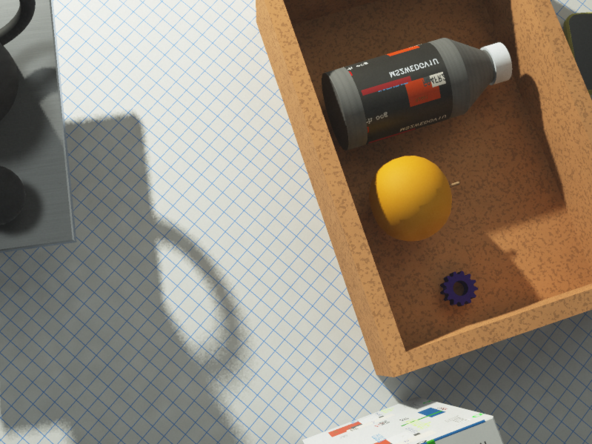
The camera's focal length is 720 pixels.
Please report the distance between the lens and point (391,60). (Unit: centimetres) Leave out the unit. 53.1
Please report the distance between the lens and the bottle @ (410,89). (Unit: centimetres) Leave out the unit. 52.3
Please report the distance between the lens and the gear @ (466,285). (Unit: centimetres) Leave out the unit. 55.0
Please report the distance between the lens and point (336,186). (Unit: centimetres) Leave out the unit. 49.4
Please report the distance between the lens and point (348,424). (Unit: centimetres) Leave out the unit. 52.8
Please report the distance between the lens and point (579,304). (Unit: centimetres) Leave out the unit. 48.6
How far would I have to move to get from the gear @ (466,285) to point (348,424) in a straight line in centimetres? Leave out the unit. 13.7
